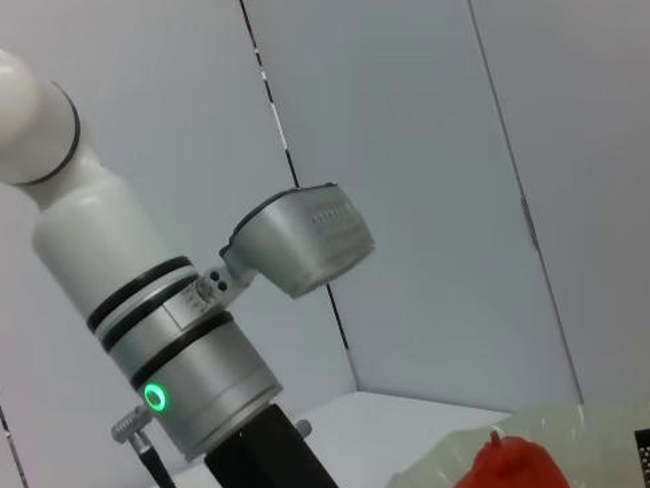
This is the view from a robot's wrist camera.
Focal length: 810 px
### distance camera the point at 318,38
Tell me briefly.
Close to 89.0 cm.

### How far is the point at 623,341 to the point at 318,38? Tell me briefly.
Looks like 46.4 cm.

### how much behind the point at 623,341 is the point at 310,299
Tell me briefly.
Around 39.7 cm, I think.

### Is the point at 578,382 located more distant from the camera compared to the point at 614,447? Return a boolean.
True

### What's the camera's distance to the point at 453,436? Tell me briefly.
62.1 cm.

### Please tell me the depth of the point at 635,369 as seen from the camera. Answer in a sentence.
It's about 63.7 cm away.

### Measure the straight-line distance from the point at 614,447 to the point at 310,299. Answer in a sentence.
They're about 51.5 cm apart.

